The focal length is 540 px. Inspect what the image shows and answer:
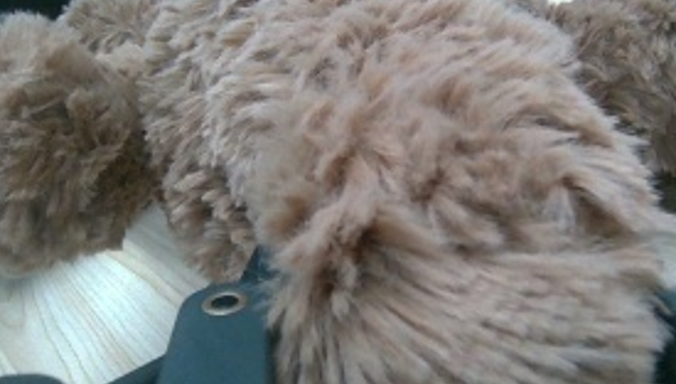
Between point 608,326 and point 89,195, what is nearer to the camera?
point 608,326

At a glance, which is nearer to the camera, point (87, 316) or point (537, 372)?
point (537, 372)

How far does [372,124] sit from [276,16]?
0.039 meters

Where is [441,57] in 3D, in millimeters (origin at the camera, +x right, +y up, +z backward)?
(16, 21, -81)

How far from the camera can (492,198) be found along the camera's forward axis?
0.219 ft

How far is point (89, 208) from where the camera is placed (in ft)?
0.581

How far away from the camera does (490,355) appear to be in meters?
0.060

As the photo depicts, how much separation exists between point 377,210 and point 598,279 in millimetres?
29

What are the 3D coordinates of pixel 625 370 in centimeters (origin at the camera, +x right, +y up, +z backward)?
(3.4, -2.1, -6.0)

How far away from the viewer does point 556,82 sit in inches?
2.97

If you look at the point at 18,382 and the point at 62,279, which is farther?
the point at 62,279

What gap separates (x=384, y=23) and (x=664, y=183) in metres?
0.127

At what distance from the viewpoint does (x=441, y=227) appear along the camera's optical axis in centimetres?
6.8

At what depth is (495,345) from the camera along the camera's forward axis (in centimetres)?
6.0

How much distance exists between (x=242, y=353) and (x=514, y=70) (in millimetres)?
54

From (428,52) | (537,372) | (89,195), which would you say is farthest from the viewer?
(89,195)

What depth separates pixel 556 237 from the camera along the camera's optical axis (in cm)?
6.6

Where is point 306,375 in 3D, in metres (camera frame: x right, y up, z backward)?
(-0.004, -0.023, -0.067)

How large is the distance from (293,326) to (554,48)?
0.058m

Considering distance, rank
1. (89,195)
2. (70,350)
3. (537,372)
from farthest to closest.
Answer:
(70,350)
(89,195)
(537,372)

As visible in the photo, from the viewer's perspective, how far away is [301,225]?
73 millimetres

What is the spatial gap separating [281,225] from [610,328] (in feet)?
0.143

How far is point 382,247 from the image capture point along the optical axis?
6.8cm
